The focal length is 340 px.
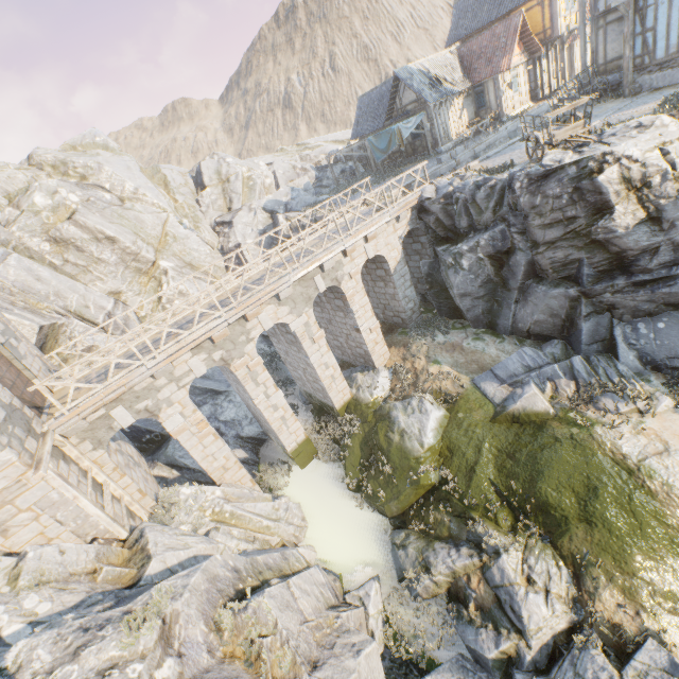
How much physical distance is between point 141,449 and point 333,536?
393 inches

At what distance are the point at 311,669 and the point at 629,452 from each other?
34.5ft

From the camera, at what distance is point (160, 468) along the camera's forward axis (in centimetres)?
1494

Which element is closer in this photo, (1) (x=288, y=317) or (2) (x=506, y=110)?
(1) (x=288, y=317)

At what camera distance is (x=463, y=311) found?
1694cm

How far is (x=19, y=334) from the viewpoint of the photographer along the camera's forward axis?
1388 cm

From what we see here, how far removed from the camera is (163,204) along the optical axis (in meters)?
28.0

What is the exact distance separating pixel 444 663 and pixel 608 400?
9.58 meters

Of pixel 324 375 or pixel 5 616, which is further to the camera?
pixel 324 375

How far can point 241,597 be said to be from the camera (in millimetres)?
7809

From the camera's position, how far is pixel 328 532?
43.2 feet

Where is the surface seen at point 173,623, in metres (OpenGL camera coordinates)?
(-3.08, -5.27, -6.30)

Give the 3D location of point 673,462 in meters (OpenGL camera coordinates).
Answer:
(9.67, -3.55, -9.84)

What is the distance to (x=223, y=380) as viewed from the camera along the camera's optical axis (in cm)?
2158

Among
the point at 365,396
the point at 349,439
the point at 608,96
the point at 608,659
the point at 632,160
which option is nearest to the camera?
the point at 608,659

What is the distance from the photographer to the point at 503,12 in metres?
27.0

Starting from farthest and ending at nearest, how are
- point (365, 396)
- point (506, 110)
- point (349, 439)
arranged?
point (506, 110) > point (365, 396) > point (349, 439)

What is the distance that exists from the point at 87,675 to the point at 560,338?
17072 mm

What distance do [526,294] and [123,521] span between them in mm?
16981

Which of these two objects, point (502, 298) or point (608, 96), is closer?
point (502, 298)

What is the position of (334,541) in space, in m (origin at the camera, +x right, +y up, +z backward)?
(-0.18, -7.61, -12.78)

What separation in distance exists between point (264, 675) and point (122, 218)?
92.5 ft

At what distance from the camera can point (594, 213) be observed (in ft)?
38.5
